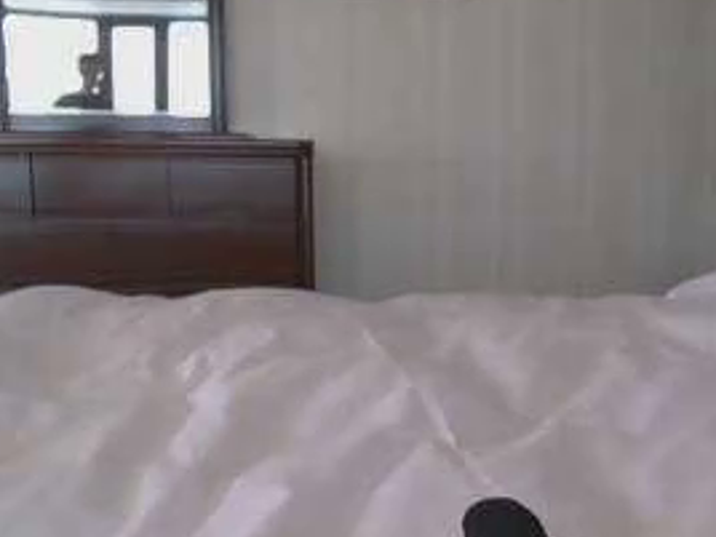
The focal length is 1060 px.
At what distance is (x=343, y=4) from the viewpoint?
11.597 feet

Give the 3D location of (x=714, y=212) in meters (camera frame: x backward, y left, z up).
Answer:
(-3.782, -1.311, 0.207)

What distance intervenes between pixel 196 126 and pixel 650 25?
1598 millimetres

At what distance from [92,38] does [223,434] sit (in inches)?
112.46

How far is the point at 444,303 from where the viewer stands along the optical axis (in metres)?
1.480

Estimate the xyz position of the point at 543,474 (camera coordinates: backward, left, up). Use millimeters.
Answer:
(-648, -117, -130)

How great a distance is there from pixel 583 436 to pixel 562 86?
305.0cm

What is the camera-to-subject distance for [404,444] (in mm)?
714

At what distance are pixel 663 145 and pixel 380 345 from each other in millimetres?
2901

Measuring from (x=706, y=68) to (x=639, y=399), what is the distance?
3.142 m

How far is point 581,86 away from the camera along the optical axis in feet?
12.032

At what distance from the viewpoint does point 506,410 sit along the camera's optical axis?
828 mm

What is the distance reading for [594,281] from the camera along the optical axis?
147.33 inches

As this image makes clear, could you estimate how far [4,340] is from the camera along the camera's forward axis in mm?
1178

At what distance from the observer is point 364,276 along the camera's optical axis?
3.632 meters

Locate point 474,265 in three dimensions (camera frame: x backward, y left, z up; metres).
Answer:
(-3.676, -0.412, 0.006)

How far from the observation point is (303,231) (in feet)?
10.152
